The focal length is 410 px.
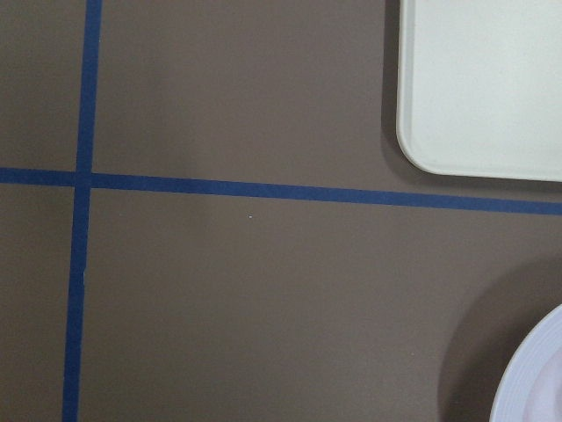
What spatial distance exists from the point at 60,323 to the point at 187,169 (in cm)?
13.2

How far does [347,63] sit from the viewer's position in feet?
0.987

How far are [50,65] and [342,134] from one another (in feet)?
0.673

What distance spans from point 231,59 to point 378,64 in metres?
0.108

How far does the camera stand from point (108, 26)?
27.8 centimetres

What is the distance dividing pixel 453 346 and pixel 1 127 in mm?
353

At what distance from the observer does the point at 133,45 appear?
0.280m

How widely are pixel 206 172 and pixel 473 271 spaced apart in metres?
0.214

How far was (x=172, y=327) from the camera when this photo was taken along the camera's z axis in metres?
0.280

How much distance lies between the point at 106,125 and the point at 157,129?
0.033m

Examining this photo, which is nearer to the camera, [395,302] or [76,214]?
[76,214]

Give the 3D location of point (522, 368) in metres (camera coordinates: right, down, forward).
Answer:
(0.165, 0.107, 0.280)

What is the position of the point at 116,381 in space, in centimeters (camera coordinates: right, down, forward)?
(-11.1, 11.3, 27.3)

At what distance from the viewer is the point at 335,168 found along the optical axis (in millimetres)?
299

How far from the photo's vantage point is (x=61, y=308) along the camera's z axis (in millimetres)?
269

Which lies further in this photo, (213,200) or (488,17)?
(488,17)

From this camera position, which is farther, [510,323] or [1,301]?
[510,323]

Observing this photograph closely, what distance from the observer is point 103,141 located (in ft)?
0.904

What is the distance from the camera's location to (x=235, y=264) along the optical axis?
0.287 meters

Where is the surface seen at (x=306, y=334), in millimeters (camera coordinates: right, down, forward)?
(18, 87, 293)

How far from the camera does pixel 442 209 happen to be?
310 millimetres
